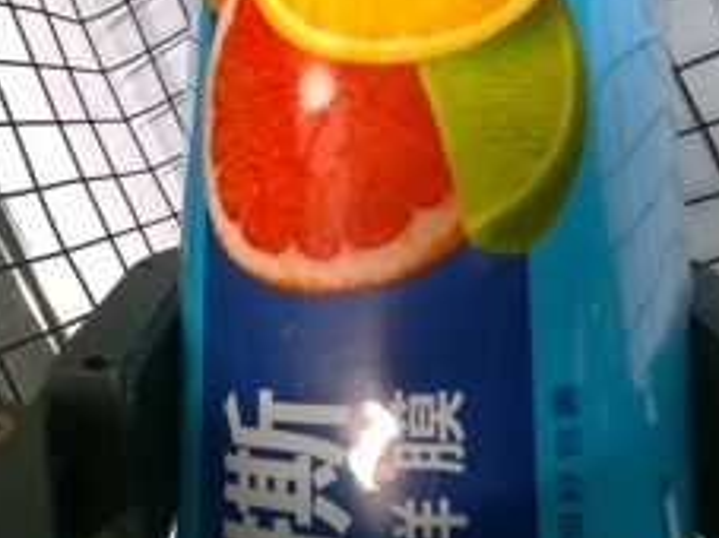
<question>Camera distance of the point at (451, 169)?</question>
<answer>Approx. 6.9 centimeters.</answer>
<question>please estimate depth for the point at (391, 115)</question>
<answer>Approx. 6.9 centimeters.</answer>
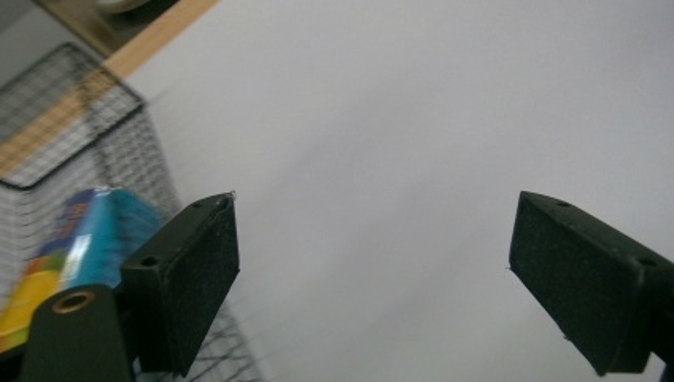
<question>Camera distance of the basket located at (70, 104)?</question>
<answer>Approx. 37.0 centimeters.</answer>
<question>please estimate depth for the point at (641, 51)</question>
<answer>Approx. 21.2 centimeters.</answer>
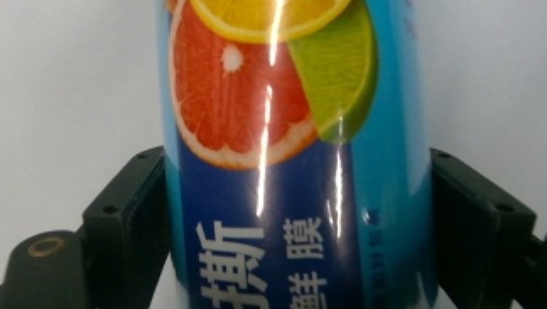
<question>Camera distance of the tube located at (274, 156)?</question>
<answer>Approx. 6.7 centimeters.</answer>
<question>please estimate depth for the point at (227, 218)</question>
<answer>Approx. 7.1 centimeters.</answer>
